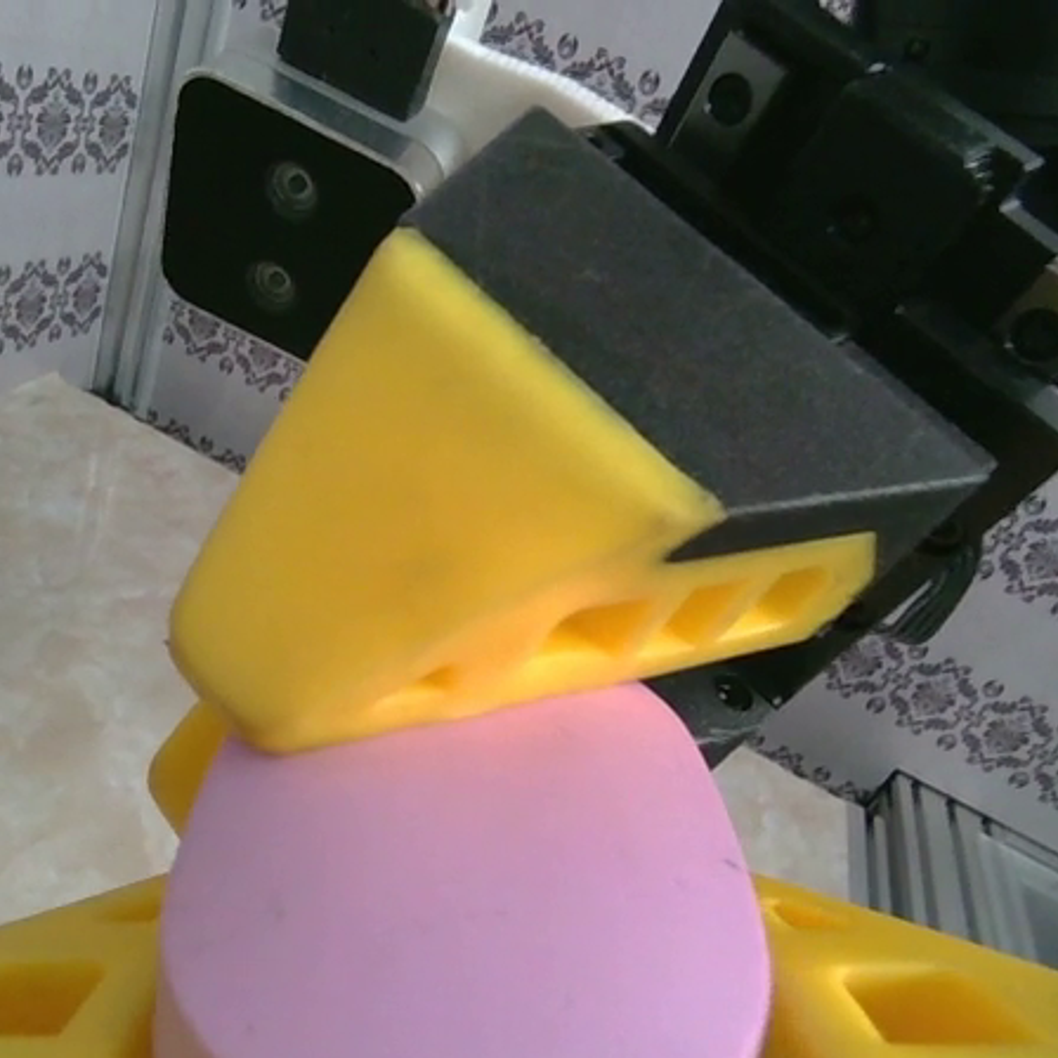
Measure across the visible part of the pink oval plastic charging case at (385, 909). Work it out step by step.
Real span ~ 4.2 cm
Edges: (164, 909), (756, 909)
Span in the image = 756 - 164 = 592 px
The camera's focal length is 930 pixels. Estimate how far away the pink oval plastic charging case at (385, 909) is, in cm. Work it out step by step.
Distance = focal length * real span / span in the image = 930 * 4.2 / 592 = 6.6 cm
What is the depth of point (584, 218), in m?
0.082
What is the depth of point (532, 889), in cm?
6.7
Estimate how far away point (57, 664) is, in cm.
51.0
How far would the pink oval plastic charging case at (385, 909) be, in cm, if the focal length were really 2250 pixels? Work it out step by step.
Distance = focal length * real span / span in the image = 2250 * 4.2 / 592 = 16.0 cm
